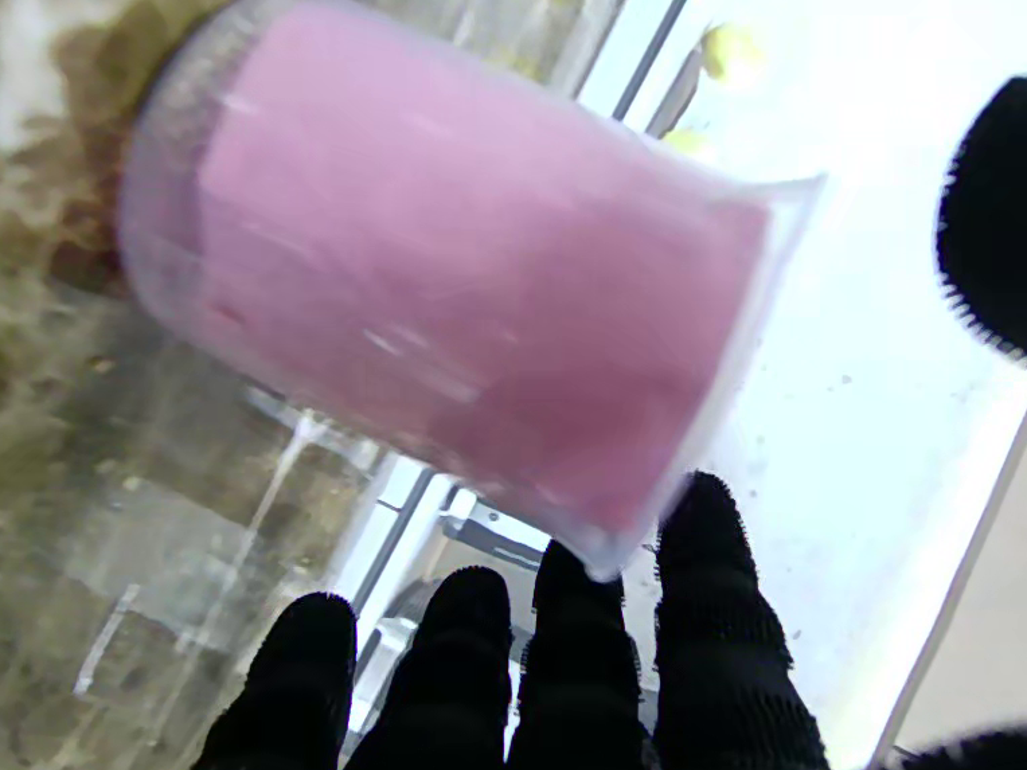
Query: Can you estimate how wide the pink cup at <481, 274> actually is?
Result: around 5.1 cm
